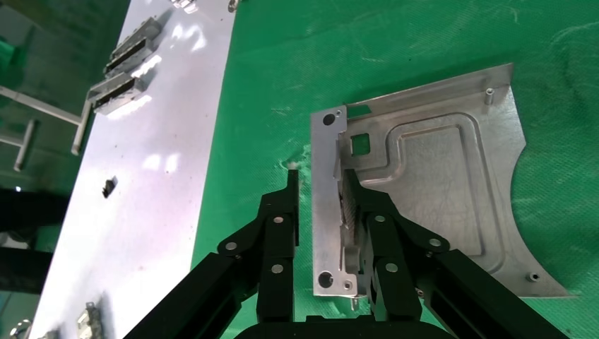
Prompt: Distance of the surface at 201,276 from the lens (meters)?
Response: 0.092 m

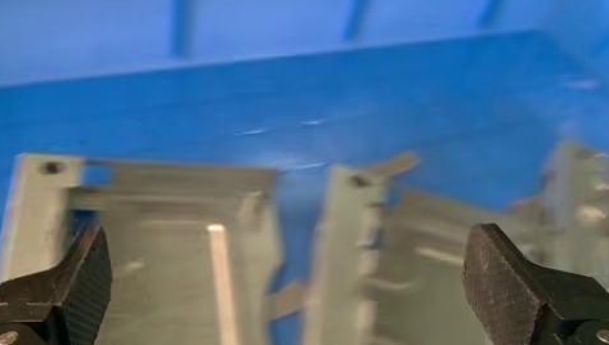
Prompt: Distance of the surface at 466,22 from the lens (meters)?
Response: 0.452 m

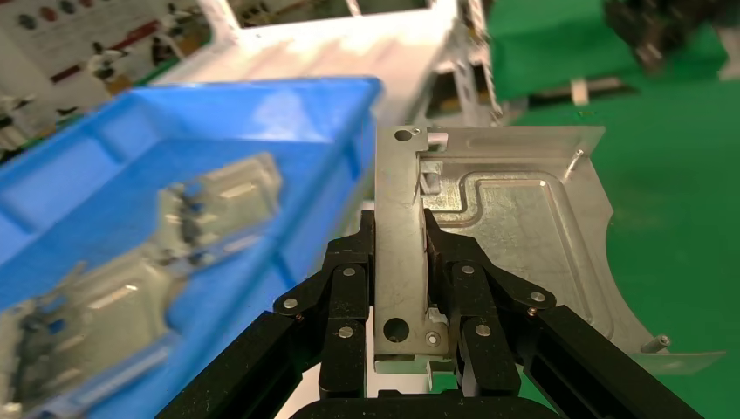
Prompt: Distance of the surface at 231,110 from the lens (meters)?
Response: 0.441 m

